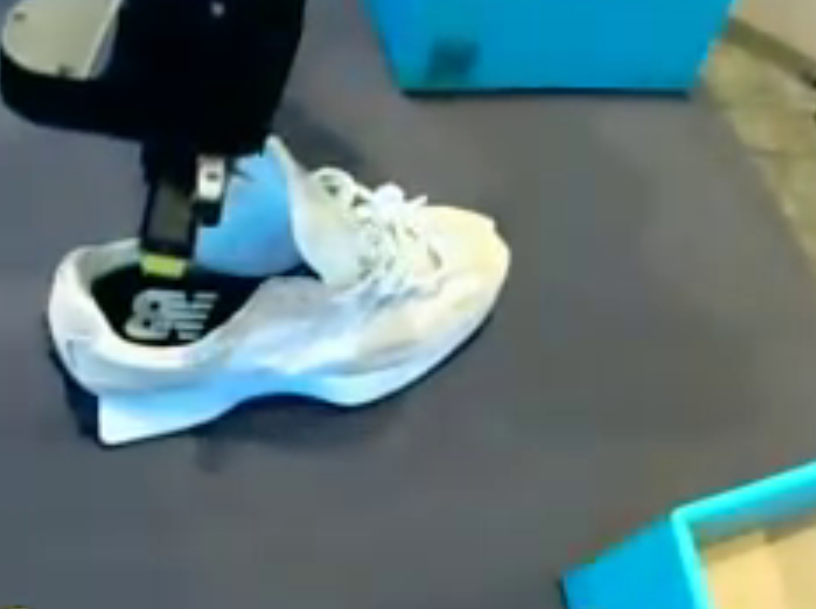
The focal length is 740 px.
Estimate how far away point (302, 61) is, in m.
0.610
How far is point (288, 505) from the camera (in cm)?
43.2
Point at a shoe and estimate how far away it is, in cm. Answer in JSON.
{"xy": [334, 288], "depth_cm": 38.4}
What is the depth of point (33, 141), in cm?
55.6
